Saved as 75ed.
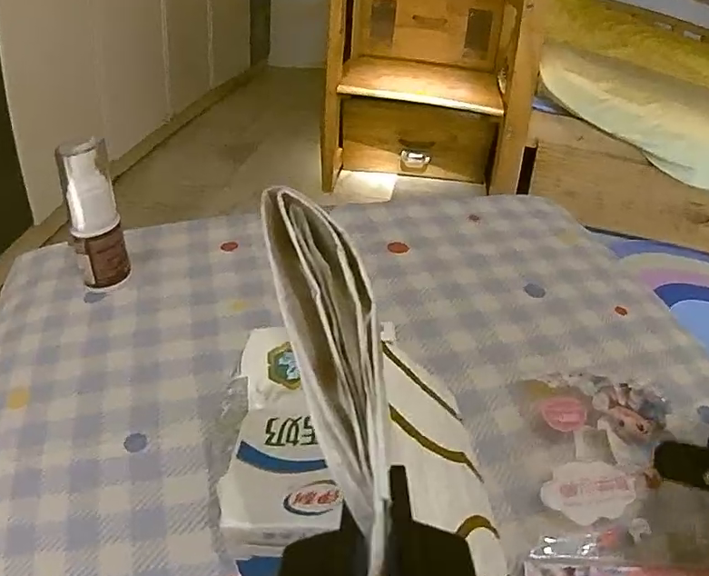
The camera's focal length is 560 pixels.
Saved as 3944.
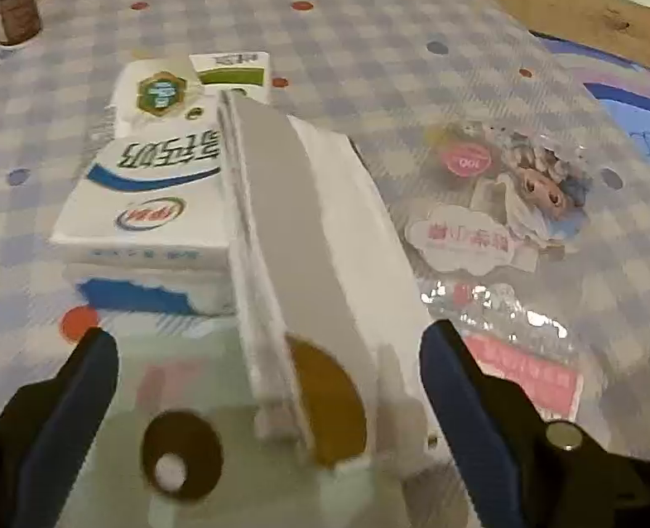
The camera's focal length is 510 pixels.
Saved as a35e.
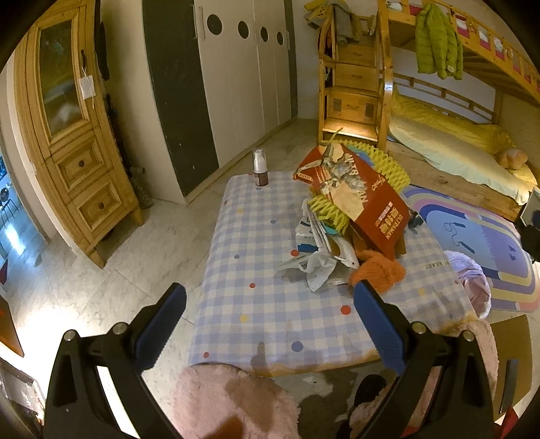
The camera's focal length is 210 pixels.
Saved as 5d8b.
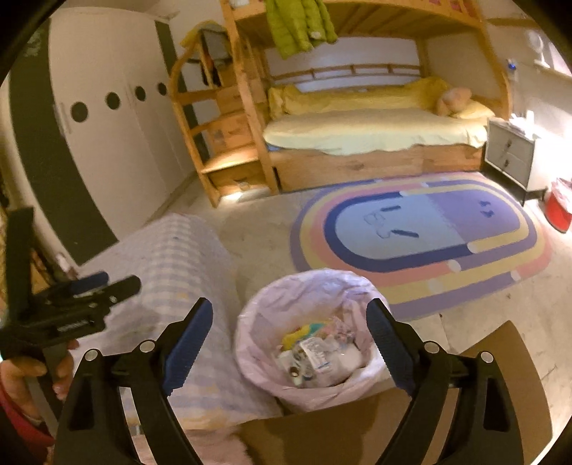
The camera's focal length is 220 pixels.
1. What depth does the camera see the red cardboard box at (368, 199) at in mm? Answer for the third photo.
246
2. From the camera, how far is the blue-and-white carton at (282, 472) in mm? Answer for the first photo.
184
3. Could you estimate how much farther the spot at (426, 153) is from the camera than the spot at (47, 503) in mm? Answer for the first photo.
1265
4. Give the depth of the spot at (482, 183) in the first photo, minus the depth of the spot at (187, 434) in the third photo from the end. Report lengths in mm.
1352
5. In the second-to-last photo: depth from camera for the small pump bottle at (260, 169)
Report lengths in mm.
474
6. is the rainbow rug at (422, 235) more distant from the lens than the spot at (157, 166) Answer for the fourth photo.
No
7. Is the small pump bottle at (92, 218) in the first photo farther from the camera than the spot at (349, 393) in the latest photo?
Yes
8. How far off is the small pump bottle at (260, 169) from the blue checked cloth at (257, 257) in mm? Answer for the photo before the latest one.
227
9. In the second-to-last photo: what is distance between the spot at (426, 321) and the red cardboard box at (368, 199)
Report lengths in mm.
205
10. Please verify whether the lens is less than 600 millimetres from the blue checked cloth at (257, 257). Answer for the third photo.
Yes
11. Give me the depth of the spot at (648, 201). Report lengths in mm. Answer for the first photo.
1261
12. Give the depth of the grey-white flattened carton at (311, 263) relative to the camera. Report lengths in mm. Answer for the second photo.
145
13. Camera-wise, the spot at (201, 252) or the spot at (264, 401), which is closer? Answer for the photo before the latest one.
spot at (264, 401)
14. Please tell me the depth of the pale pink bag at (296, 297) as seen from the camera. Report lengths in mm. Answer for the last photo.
473
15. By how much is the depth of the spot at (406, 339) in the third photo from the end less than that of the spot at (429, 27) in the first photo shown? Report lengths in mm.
1317
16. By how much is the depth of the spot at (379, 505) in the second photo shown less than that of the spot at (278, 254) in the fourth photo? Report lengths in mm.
821
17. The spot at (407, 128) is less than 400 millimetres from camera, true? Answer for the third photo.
No
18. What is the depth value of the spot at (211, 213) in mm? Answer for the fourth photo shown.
1419
